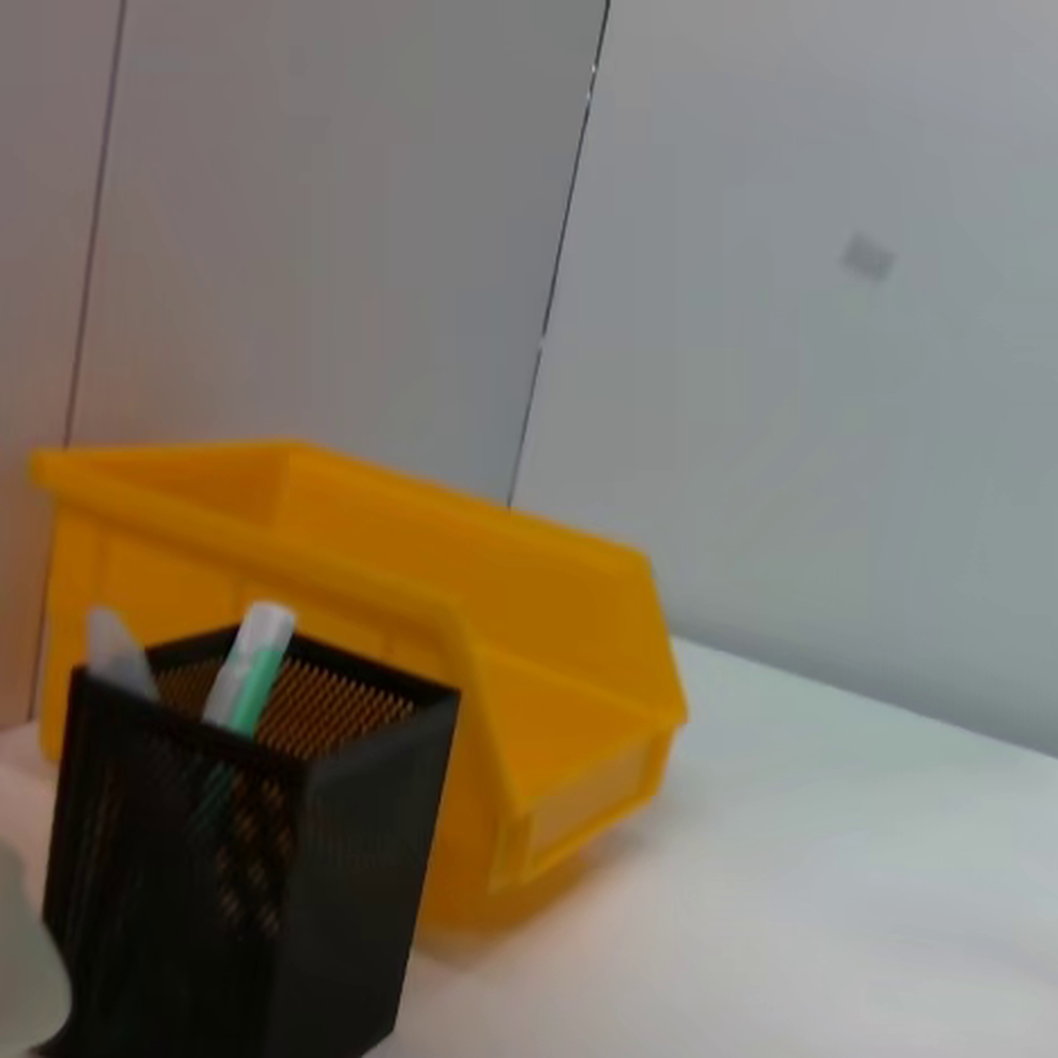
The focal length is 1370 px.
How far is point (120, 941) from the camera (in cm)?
35.1
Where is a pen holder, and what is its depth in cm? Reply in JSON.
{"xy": [229, 869], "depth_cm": 33.7}
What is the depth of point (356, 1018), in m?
0.39
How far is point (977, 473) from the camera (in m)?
0.86
